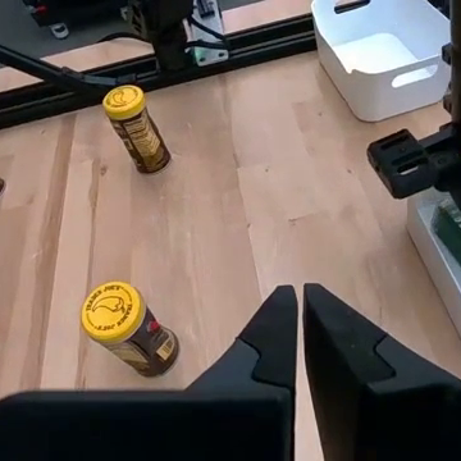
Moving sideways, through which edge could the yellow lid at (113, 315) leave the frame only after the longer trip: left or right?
Right

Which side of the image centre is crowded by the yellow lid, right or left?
Left

